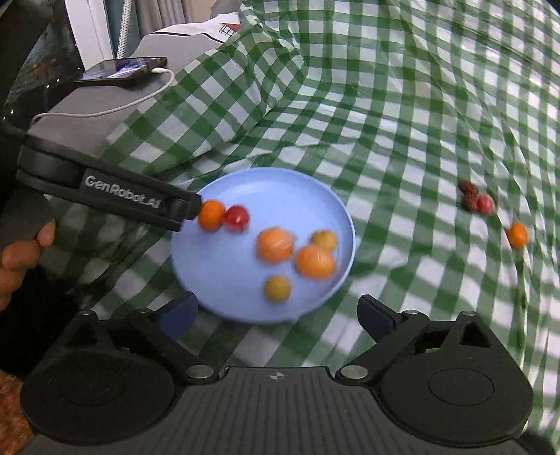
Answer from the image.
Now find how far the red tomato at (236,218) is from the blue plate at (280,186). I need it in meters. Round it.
Somewhere around 0.08 meters.
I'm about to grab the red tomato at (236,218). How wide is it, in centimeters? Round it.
I'd put it at 3 centimeters.
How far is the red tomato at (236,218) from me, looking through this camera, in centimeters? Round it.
Roughly 29 centimeters from the viewpoint.
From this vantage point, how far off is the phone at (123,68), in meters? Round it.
About 0.27 meters.
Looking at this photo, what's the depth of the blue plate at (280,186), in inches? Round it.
Roughly 13 inches.
